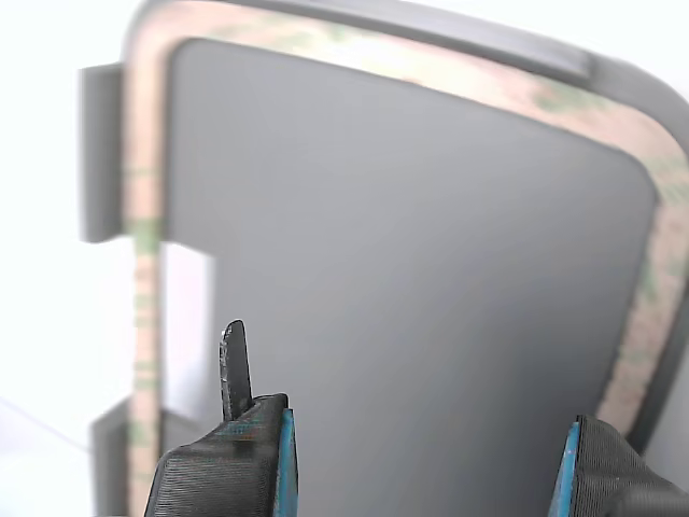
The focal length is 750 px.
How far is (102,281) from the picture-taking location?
302 mm

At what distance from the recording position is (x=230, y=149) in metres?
0.202

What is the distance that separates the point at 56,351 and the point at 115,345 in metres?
0.041

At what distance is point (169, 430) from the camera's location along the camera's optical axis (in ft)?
0.833

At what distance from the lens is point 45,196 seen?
0.970 feet

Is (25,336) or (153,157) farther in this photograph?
(25,336)

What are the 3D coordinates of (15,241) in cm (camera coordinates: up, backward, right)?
(1.6, -31.1, -15.9)

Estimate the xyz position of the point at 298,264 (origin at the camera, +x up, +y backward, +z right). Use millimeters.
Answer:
(3, -211, -16)

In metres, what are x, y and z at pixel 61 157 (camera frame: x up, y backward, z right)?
(0.049, -0.285, -0.124)

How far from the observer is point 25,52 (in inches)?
10.66

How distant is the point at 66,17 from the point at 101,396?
0.571ft

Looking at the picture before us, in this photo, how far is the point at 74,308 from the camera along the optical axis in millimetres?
314

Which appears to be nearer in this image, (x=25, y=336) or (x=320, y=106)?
(x=320, y=106)

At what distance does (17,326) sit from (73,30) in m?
0.153

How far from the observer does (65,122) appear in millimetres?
278

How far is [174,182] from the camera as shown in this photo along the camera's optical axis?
0.212 m

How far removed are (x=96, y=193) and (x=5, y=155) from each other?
113mm

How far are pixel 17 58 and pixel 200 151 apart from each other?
0.136 m

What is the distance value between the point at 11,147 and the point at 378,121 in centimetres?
19.3

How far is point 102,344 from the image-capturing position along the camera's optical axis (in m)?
0.315
